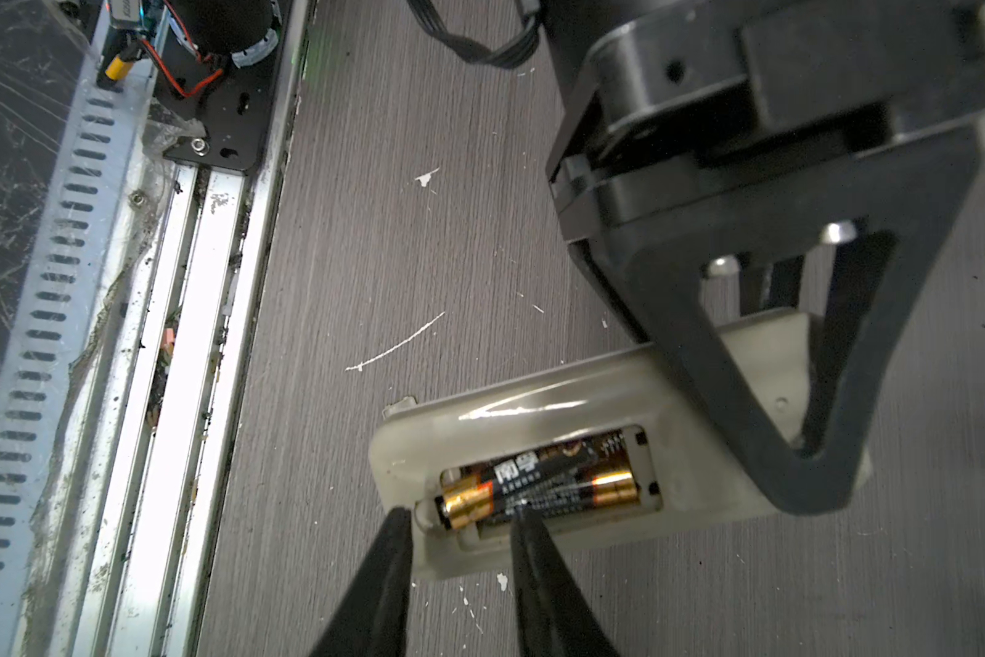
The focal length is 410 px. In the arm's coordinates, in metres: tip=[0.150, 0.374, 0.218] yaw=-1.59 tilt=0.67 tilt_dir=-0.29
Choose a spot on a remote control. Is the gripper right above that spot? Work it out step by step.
Remote control: at (540, 404)
Going straight down, the gripper lands at: (448, 507)
Error right in the picture ≈ 0.024 m
Error up in the picture ≈ 0.024 m
Picture right, in the arm's axes = (cos(yaw), sin(yaw)) = (cos(-1.59), sin(-1.59)) = (-0.019, -1.000)
Picture up, in the arm's axes = (-sin(yaw), cos(yaw)) = (1.000, -0.019)
Move = error right × picture right + error up × picture up = 0.024 × (-0.019, -1.000) + 0.024 × (1.000, -0.019) = (0.024, -0.024) m
Target = tip + move = (0.150, 0.374) + (0.024, -0.024) = (0.174, 0.350) m
Length of the move = √(0.024² + (-0.024)²) = 0.034 m
Lined up (within 0.02 m)? 0.034 ≥ 0.02, so no
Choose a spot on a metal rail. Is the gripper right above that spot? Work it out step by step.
Metal rail: at (207, 275)
Going straight down, the gripper lands at: (448, 507)
Error right in the picture ≈ -0.131 m
Error up in the picture ≈ 0.094 m
Picture right, in the arm's axes = (cos(yaw), sin(yaw)) = (cos(-1.59), sin(-1.59)) = (-0.019, -1.000)
Picture up, in the arm's axes = (-sin(yaw), cos(yaw)) = (1.000, -0.019)
Move = error right × picture right + error up × picture up = -0.131 × (-0.019, -1.000) + 0.094 × (1.000, -0.019) = (0.096, 0.129) m
Target = tip + move = (0.150, 0.374) + (0.096, 0.129) = (0.246, 0.503) m
Length of the move = √(0.096² + 0.129²) = 0.161 m
Lined up (within 0.02 m)? 0.161 ≥ 0.02, so no
